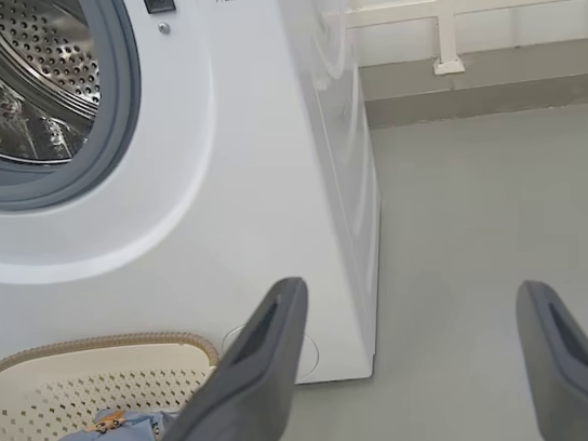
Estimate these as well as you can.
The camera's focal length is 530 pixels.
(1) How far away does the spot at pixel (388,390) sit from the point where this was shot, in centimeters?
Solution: 59.9 centimeters from the camera.
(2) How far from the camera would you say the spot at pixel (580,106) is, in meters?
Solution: Approximately 1.052 meters.
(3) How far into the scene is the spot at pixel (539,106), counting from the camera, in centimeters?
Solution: Its depth is about 110.5 centimeters.
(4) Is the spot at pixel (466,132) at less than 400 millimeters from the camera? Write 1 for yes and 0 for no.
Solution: 0
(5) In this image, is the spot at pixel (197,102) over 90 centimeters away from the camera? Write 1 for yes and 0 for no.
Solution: 0
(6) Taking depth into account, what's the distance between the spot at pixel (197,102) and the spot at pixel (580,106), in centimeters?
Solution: 92.1 centimeters
